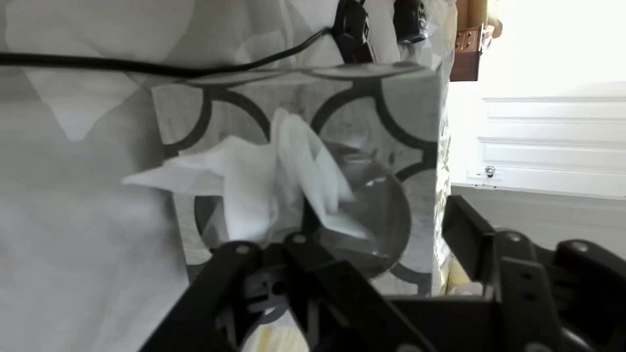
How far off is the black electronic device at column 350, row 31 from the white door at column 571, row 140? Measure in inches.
Approximately 79.4 inches.

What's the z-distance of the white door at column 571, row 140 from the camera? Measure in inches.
Approximately 74.0 inches.

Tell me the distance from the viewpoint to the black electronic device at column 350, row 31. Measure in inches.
Approximately 13.6 inches.

